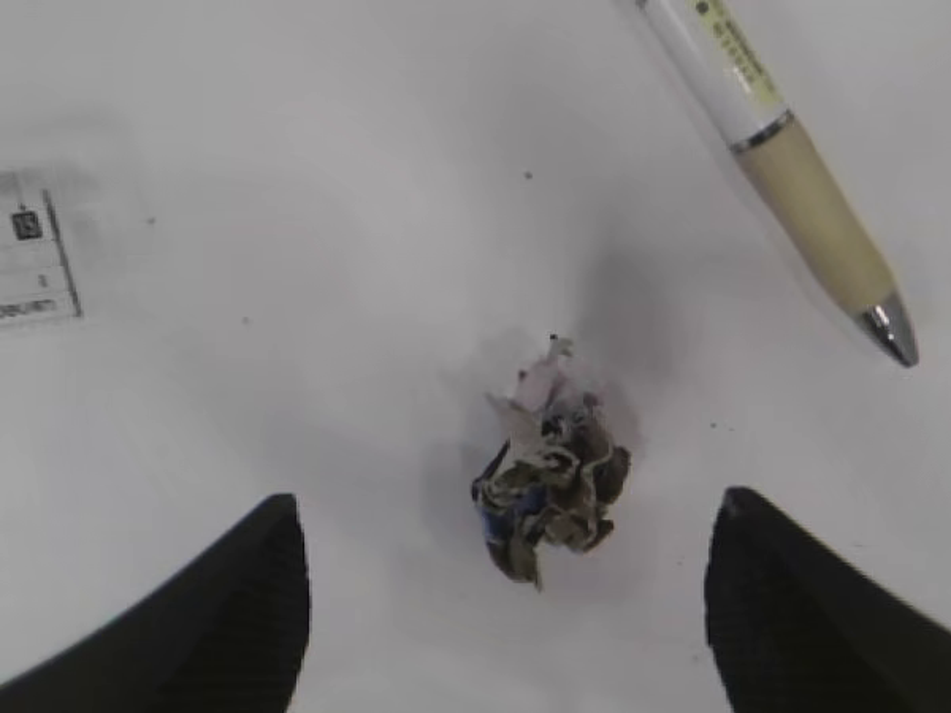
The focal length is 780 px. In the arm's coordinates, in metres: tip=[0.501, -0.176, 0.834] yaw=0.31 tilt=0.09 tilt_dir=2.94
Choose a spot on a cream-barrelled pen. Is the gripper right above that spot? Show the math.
Cream-barrelled pen: pixel (699, 32)
Spot straight below the gripper: (509, 450)
Error right in the image ≈ 0.030 m
Error up in the image ≈ 0.069 m
Image right, in the arm's axes = (cos(yaw), sin(yaw)) = (cos(0.31), sin(0.31)) = (0.952, 0.305)
Image up, in the arm's axes = (-sin(yaw), cos(yaw)) = (-0.305, 0.952)
Move = error right × image right + error up × image up = 0.030 × (0.952, 0.305) + 0.069 × (-0.305, 0.952) = (0.008, 0.075) m
Target = tip + move = (0.501, -0.176) + (0.008, 0.075) = (0.509, -0.101) m
Distance to move = √(0.008² + 0.075²) = 0.075 m
Lined up (within 0.02 m)? 0.075 ≥ 0.02, so no
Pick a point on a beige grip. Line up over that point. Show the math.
Beige grip: pixel (786, 170)
Spot straight below the gripper: (509, 450)
Error right in the image ≈ 0.047 m
Error up in the image ≈ 0.047 m
Image right, in the arm's axes = (cos(yaw), sin(yaw)) = (cos(0.31), sin(0.31)) = (0.952, 0.305)
Image up, in the arm's axes = (-sin(yaw), cos(yaw)) = (-0.305, 0.952)
Move = error right × image right + error up × image up = 0.047 × (0.952, 0.305) + 0.047 × (-0.305, 0.952) = (0.030, 0.059) m
Target = tip + move = (0.501, -0.176) + (0.030, 0.059) = (0.531, -0.117) m
Distance to move = √(0.030² + 0.059²) = 0.066 m
Lined up already (within 0.02 m)? 0.066 ≥ 0.02, so no
